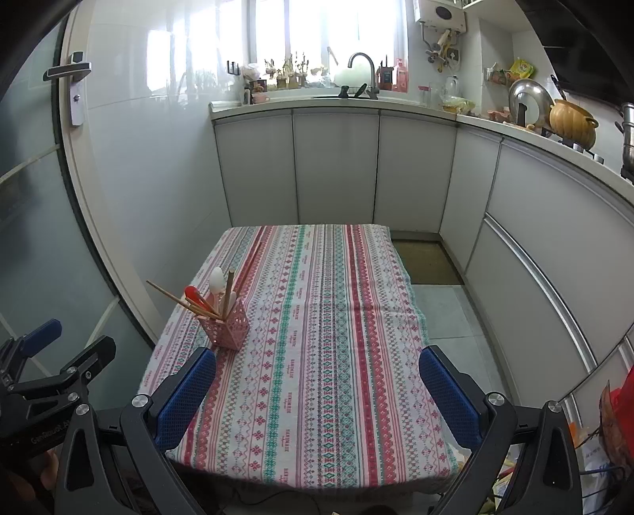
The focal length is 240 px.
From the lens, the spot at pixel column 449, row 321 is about 92 cm away.
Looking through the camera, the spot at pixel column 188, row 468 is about 29 cm away.
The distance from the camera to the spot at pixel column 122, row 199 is 51 cm.
